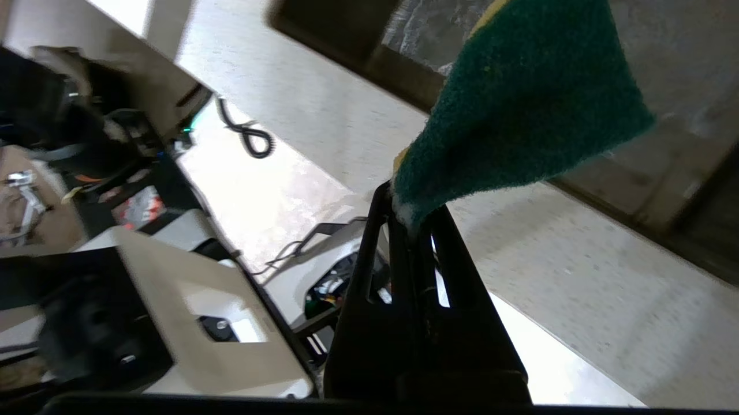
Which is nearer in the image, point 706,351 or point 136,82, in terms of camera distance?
point 706,351

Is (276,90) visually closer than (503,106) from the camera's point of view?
No

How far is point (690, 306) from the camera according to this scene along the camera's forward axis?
255mm

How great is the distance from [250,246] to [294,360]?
118.6 cm

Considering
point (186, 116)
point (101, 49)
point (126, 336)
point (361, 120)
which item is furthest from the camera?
point (101, 49)

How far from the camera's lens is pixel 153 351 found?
8.50 inches

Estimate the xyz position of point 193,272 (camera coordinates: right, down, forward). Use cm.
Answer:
(-16.1, 5.8, 34.1)

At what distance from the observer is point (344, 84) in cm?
37.7

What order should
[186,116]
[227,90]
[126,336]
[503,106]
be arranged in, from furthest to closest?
1. [186,116]
2. [227,90]
3. [126,336]
4. [503,106]

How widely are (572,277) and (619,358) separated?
0.217ft

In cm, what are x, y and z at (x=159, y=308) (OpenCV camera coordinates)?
(-13.6, 6.5, 24.1)

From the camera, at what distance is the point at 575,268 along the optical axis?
0.939 feet

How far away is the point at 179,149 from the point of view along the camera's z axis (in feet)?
5.768

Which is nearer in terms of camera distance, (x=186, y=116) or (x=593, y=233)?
(x=593, y=233)

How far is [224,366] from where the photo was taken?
0.901 ft

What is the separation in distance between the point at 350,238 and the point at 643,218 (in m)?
0.806

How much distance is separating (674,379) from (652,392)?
1.7 centimetres

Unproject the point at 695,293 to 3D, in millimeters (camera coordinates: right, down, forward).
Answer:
(226, 59, 254)

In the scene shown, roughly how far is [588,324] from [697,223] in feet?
0.817

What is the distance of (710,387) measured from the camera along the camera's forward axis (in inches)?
9.89

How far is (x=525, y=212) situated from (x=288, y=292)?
1037 mm

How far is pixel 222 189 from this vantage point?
163.8 cm

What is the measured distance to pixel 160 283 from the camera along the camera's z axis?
0.869ft
